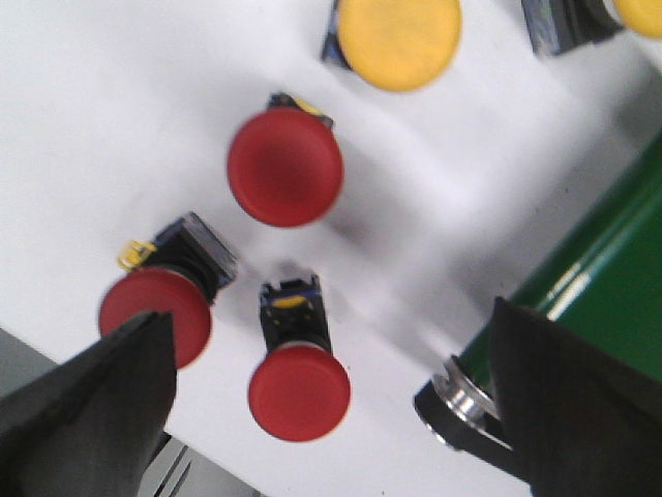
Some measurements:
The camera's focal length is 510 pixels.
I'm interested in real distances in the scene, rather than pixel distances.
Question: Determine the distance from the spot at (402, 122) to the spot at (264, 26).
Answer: 7.5 cm

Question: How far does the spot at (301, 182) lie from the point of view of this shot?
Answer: 16.7 cm

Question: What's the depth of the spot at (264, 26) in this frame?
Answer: 22.2 cm

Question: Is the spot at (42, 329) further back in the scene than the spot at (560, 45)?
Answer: yep

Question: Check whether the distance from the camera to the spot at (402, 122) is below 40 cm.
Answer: yep

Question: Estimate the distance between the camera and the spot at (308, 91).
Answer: 23.1 cm

